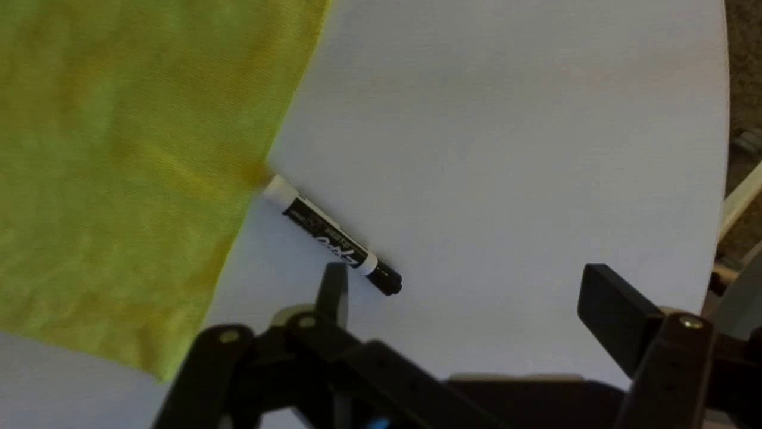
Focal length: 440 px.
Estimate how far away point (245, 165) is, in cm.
27.4
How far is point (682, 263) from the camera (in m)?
0.33
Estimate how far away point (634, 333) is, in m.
0.13
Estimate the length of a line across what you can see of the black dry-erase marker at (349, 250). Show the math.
Actual span ≈ 12.1 cm
Edges: (268, 183), (398, 291)
Span in the image = √((398 - 268)² + (291 - 183)²) = 169 px
